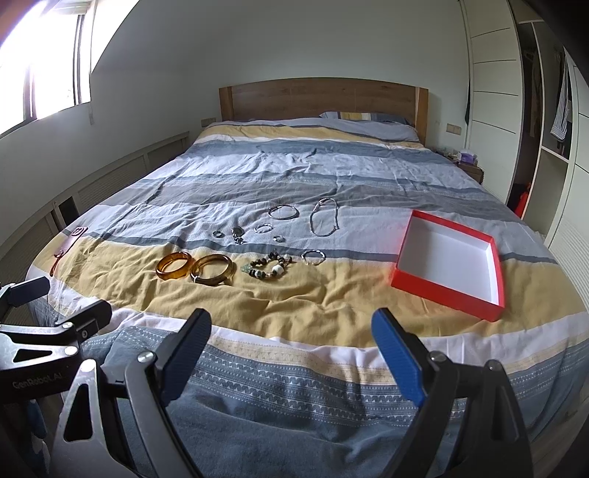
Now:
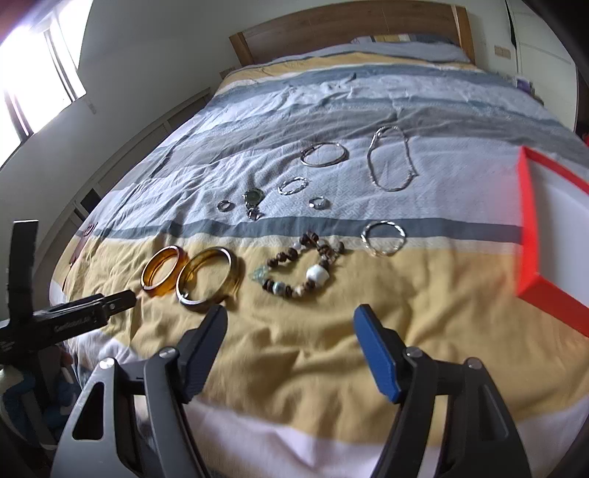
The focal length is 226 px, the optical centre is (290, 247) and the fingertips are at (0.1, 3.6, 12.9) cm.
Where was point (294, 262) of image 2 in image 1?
[264, 265]
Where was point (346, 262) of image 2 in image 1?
[292, 266]
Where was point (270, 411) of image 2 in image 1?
[254, 330]
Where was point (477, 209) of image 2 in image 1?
[371, 246]
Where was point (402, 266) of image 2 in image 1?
[321, 269]
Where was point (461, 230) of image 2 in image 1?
[357, 255]
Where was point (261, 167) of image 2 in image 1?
[243, 214]
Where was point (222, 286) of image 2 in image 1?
[223, 273]
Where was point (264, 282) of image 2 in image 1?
[249, 271]
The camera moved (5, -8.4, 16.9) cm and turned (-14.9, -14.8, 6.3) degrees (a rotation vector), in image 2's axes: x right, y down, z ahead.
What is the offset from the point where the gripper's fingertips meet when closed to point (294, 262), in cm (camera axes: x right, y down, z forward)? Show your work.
In image 1: (264, 265)
Lens distortion: small
Corrected for the turn = (264, 265) rotated by (14.9, 14.8, -6.3) degrees = (322, 205)
Parallax in y = 205 − 262 = -57 px
Pixels from centre = 205 − 247 = -42 px
Depth = (focal length × move down − pixels from centre × move ahead) ÷ parallax = (226 × (-8.4) − (-42) × 16.9) ÷ (-57) = (-1898.4 − (-709.8)) ÷ (-57) = -1188.6 ÷ (-57) = 20.9 cm
Right of the camera = (x − centre x) × depth ÷ focal length = (294 − 290) × 20.9 ÷ 226 = 0.4 cm
Down from the camera = (y − centre y) × depth ÷ focal length = (262 − 247) × 20.9 ÷ 226 = 1.4 cm
Offset = (right, down, depth) − fingertips = (0.4, 1.4, 20.9) − (0.1, 3.6, 12.9) = (0.3, -2.2, 8.0) cm
Would the fingertips close on that exact spot? no
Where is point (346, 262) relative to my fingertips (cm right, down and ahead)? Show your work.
In image 1: (292, 266)
Lens distortion: small
Corrected for the turn = (292, 266) rotated by (14.9, 14.8, -6.3) degrees = (351, 202)
Parallax in y = 202 − 262 = -60 px
Pixels from centre = 202 − 247 = -45 px
Depth = (focal length × move down − pixels from centre × move ahead) ÷ parallax = (226 × (-8.4) − (-45) × 16.9) ÷ (-60) = (-1898.4 − (-760.5)) ÷ (-60) = -1137.9 ÷ (-60) = 19.0 cm
Right of the camera = (x − centre x) × depth ÷ focal length = (346 − 290) × 19.0 ÷ 226 = 4.7 cm
Down from the camera = (y − centre y) × depth ÷ focal length = (262 − 247) × 19.0 ÷ 226 = 1.3 cm
Offset = (right, down, depth) − fingertips = (4.7, 1.3, 19.0) − (0.1, 3.6, 12.9) = (4.6, -2.3, 6.1) cm
Would the fingertips close on that exact spot? no
